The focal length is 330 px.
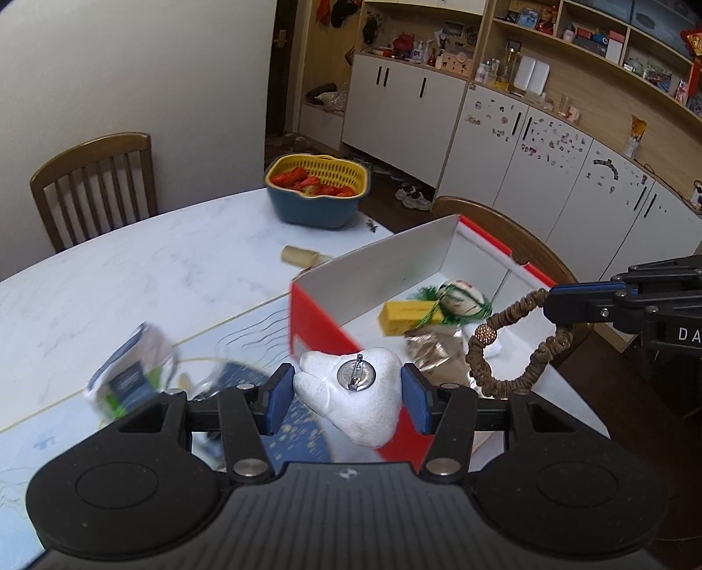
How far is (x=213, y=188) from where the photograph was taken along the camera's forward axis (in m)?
1.274

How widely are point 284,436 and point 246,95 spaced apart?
1282 millimetres

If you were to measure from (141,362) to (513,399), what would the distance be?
12.60 inches

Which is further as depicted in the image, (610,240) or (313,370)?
(610,240)

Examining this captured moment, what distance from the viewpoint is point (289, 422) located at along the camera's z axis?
308 millimetres

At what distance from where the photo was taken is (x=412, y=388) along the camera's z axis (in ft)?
0.424

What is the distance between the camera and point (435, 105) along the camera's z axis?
6.079ft

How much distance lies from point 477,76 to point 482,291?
1.837 meters

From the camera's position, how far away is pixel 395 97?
2040 mm

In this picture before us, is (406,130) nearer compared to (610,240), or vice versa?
(610,240)

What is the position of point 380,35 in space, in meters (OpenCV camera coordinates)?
(0.266, -2.091, 2.060)

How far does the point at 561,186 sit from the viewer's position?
1.482m

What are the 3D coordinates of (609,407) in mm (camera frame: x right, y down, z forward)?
(1375, 607, 1235)

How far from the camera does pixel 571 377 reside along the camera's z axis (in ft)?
4.462

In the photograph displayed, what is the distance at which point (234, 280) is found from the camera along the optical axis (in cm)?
43.9

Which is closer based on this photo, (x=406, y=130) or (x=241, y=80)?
(x=241, y=80)

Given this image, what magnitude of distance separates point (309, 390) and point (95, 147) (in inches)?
44.39
